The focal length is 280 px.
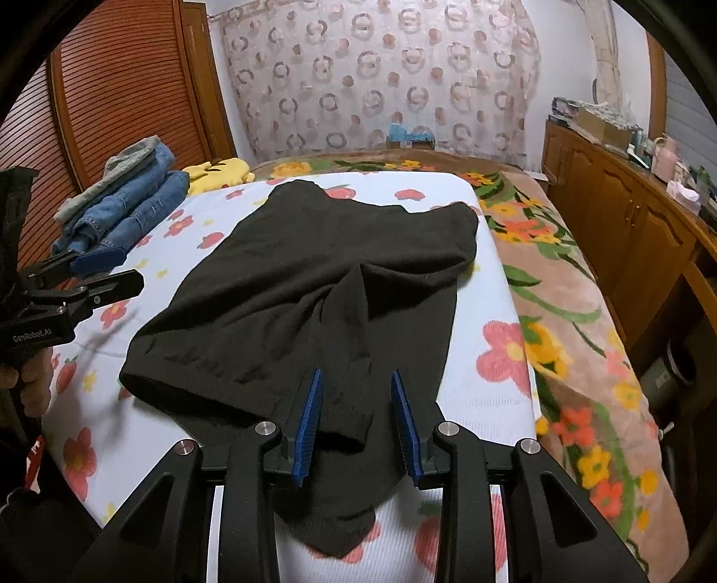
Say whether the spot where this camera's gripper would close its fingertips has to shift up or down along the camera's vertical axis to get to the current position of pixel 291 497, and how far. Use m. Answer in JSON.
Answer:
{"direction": "down", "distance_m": 0.044}

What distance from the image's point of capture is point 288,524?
91mm

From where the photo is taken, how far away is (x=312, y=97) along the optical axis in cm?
155.9

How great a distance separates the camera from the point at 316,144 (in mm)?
1836

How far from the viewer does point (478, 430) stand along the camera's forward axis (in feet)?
0.40

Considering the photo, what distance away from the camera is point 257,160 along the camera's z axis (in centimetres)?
202.5

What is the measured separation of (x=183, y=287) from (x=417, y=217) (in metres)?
0.20

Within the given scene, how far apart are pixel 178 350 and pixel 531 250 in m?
0.75

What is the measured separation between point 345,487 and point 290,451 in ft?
0.16

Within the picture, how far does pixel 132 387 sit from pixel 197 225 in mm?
264

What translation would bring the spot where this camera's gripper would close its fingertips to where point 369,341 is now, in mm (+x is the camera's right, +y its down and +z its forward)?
(8, -18, 29)

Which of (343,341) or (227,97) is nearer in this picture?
(343,341)

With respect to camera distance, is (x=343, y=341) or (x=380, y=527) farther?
(x=343, y=341)

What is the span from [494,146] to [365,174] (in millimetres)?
1734

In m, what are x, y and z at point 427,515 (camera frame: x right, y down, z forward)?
(0.032, 0.091, 0.096)

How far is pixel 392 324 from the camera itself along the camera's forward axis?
0.549 ft

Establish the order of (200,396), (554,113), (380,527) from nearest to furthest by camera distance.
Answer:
(380,527)
(200,396)
(554,113)

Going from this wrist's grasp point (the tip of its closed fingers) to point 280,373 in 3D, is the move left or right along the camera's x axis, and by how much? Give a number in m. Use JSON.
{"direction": "left", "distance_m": 0.041}

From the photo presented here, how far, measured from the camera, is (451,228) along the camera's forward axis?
21.7 centimetres

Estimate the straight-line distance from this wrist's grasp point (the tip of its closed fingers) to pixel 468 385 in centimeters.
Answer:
6.2

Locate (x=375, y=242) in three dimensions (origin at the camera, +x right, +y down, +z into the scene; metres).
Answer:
(0.016, -0.051, 0.209)

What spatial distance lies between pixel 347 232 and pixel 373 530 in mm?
209

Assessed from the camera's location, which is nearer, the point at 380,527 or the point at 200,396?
the point at 380,527

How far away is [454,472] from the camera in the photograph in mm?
61

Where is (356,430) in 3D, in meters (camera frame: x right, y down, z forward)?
(0.001, 0.053, 0.116)

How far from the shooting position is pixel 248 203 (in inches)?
13.70

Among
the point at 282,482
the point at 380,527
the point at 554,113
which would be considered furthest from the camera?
the point at 554,113
